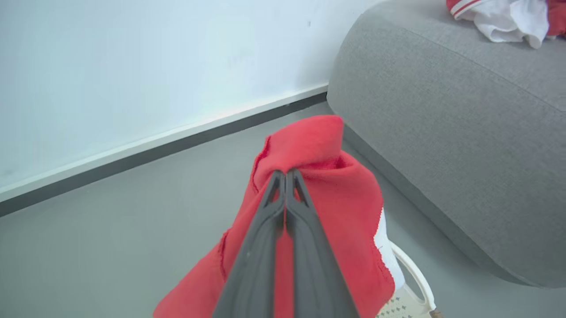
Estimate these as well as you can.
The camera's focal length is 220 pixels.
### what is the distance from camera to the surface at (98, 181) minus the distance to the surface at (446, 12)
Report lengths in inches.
5

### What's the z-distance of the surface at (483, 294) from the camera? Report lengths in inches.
15

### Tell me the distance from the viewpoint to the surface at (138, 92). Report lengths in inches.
16

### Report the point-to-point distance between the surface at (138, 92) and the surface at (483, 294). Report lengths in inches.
30

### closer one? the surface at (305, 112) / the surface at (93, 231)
surface at (93, 231)

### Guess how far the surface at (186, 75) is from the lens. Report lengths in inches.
17

